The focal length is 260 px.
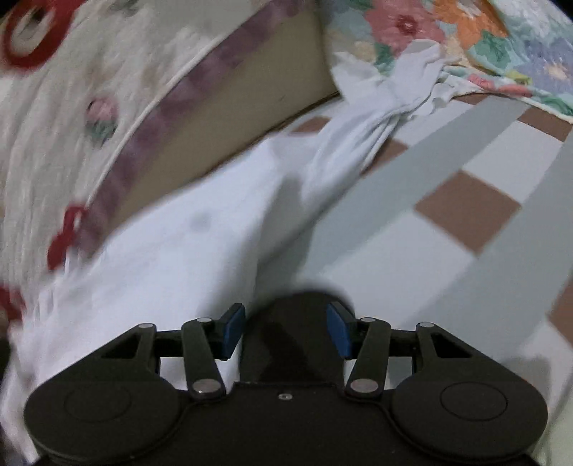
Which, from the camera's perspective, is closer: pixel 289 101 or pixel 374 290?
pixel 374 290

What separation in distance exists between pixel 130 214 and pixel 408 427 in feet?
1.525

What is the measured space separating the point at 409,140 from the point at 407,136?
0.010 meters

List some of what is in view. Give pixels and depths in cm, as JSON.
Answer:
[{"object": "twisted sleeve", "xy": [387, 108], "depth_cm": 31.2}]

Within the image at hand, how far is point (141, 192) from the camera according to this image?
385 millimetres

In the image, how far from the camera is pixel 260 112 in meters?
0.392

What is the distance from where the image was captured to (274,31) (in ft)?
0.990

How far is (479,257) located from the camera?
0.459ft

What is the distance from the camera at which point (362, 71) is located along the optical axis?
0.359 m

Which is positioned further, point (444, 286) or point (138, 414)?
point (444, 286)

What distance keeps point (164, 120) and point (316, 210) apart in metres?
0.281

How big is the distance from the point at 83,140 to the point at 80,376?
412mm

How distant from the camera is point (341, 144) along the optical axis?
287 millimetres

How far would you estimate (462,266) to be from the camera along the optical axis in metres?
0.142

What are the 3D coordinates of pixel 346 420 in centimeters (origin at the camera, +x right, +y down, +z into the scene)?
(1.3, 3.6, 4.5)

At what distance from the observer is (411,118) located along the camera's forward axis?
0.927 feet

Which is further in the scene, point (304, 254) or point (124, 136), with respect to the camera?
point (124, 136)

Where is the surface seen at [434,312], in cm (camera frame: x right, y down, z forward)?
(8.7, 3.9, 13.2)
